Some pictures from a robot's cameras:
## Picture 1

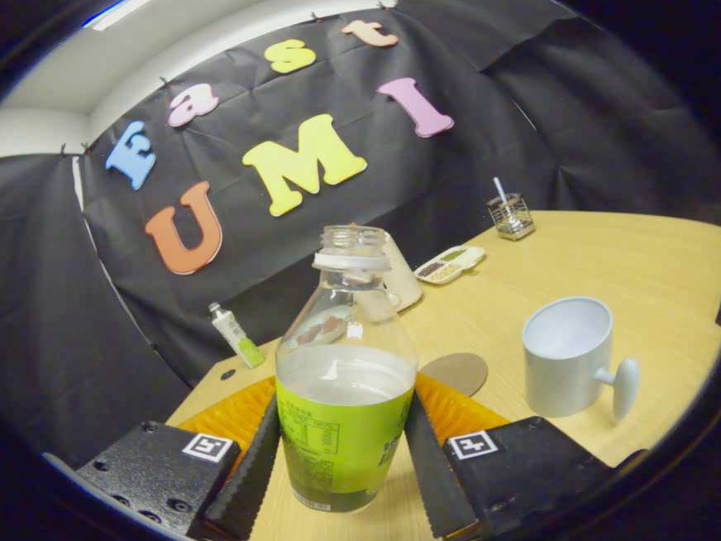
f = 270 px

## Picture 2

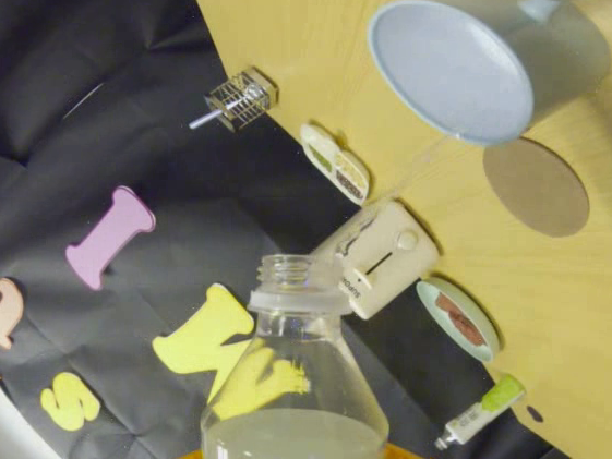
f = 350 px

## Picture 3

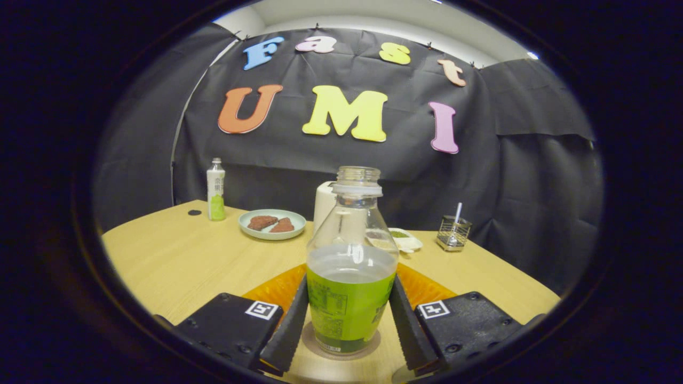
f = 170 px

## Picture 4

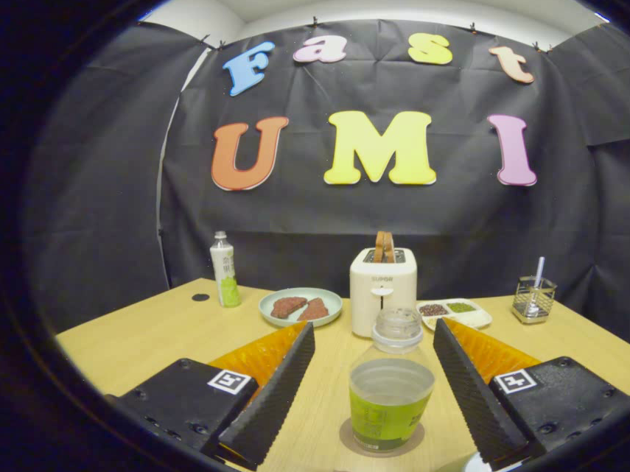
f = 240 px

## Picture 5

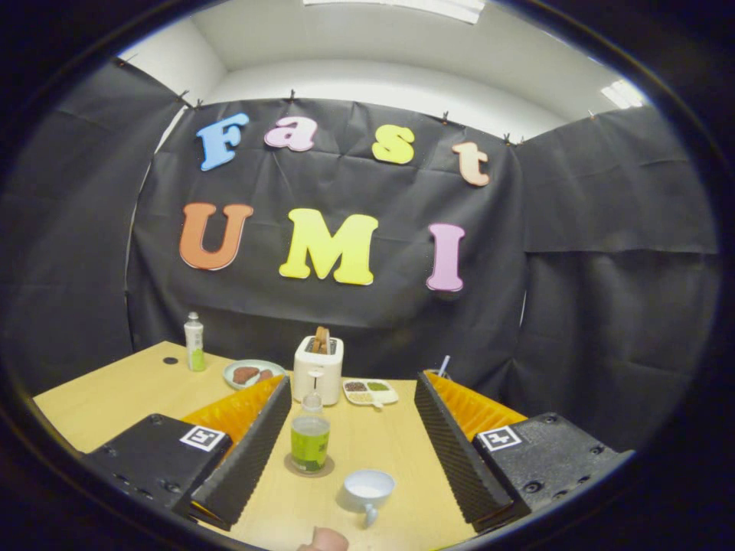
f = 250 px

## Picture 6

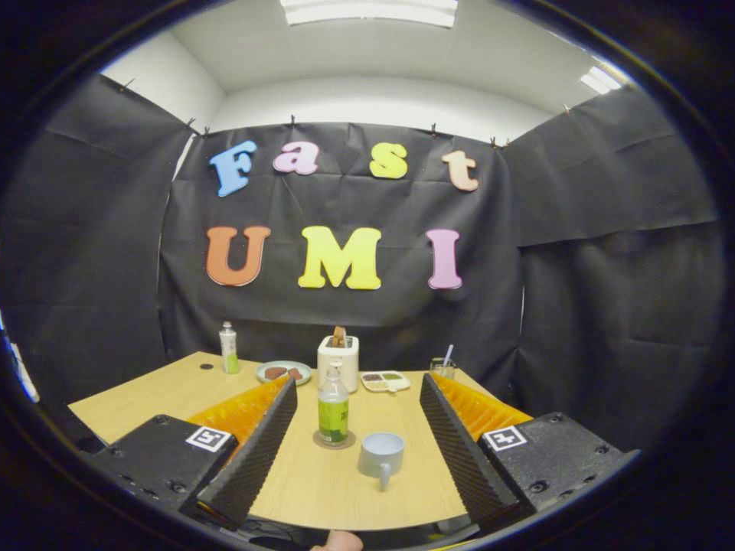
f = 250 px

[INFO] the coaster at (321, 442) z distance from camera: 40 centimeters
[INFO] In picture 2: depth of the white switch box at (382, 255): 50 centimeters
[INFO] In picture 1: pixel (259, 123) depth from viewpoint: 75 centimeters
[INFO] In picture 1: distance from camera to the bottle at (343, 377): 9 centimeters
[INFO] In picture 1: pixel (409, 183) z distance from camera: 78 centimeters
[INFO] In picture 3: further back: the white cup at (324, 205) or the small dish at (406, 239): the small dish
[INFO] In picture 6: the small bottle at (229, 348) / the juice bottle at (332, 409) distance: 52 centimeters
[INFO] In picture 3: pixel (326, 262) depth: 10 centimeters
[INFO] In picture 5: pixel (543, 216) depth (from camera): 86 centimeters
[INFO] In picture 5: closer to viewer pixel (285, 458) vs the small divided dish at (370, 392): pixel (285, 458)
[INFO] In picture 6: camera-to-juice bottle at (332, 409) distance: 41 centimeters
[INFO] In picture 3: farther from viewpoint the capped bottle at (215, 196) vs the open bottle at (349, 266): the capped bottle
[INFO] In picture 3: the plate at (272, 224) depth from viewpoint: 48 centimeters
